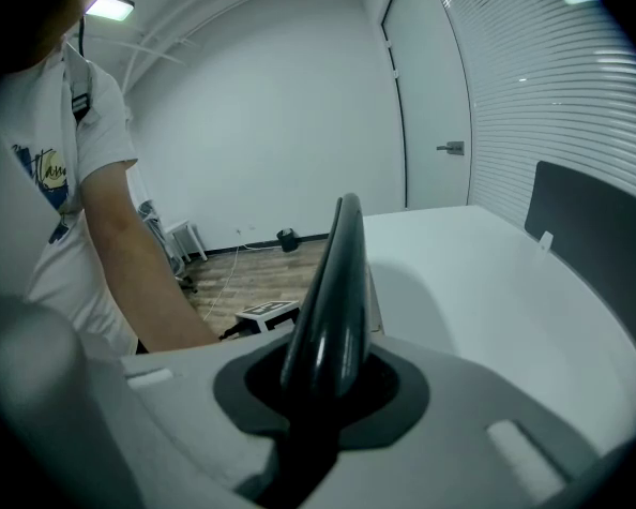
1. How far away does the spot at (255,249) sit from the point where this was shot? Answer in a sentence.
The spot at (255,249) sits about 7.5 feet away.
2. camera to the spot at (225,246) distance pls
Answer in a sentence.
It's about 7.7 feet away.
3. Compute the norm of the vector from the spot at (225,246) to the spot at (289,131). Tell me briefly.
Around 6.1 feet, point to point.
